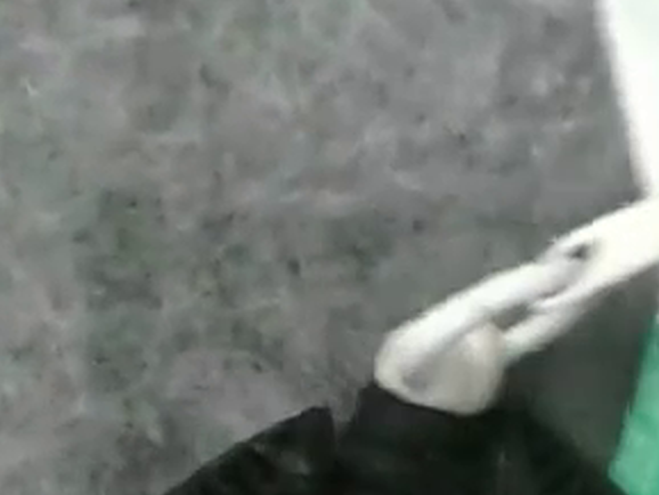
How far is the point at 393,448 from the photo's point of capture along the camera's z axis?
112 mm

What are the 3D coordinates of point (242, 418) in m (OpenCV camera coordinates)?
(-0.010, 0.020, 0.119)

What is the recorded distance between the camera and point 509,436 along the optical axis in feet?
0.376

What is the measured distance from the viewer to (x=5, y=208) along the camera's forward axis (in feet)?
0.390

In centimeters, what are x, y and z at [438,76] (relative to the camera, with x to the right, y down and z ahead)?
(1.2, -1.8, 10.8)

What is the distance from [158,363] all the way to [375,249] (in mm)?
29

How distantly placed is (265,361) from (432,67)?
3.8cm

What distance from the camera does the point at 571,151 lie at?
0.107 m

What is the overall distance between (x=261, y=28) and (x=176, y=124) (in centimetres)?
1.4

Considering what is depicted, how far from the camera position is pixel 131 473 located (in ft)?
0.403

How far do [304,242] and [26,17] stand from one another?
0.038 meters

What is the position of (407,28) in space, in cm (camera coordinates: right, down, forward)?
(0.8, -2.3, 10.8)

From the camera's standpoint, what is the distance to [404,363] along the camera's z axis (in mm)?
111

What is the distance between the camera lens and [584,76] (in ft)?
0.346

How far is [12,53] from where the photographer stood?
0.379 feet

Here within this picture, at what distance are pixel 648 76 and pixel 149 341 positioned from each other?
2.44 inches

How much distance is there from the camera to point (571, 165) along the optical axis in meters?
0.108

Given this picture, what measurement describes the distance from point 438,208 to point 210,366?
0.105ft
